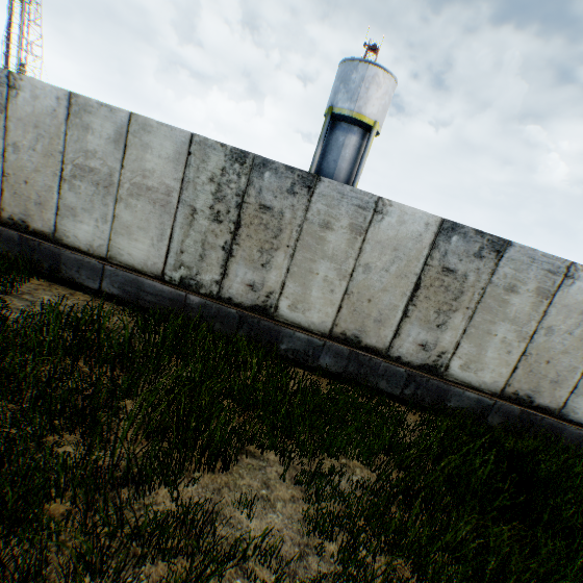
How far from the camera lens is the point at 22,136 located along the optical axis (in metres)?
6.88

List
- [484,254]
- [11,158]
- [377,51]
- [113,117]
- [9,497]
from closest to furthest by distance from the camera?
1. [9,497]
2. [484,254]
3. [113,117]
4. [11,158]
5. [377,51]

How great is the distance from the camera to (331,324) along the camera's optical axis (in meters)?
6.77

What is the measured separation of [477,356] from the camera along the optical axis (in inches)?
255

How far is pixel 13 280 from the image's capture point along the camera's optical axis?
6638 mm

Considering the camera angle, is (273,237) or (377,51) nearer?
(273,237)

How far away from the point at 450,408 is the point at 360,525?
11.5 ft

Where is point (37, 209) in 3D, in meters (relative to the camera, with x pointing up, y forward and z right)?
(1.67, 7.16, -5.21)

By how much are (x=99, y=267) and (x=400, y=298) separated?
624cm

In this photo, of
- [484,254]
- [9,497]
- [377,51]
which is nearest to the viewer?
[9,497]

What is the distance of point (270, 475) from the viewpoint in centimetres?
409

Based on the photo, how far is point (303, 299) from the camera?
6744 millimetres

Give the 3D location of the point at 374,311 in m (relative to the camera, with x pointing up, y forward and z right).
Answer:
(-0.41, 6.59, 1.67)

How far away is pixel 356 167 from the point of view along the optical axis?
76.5ft

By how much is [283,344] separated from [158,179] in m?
4.08

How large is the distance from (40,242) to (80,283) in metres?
1.16

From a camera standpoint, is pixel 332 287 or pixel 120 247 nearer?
pixel 332 287

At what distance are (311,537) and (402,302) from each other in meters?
4.34

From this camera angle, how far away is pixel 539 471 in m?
5.27

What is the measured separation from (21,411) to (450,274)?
21.9 feet

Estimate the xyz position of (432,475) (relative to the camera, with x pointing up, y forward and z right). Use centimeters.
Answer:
(-268, 469, 207)

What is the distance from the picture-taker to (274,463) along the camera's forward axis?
429 centimetres

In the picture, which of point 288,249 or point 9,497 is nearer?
point 9,497
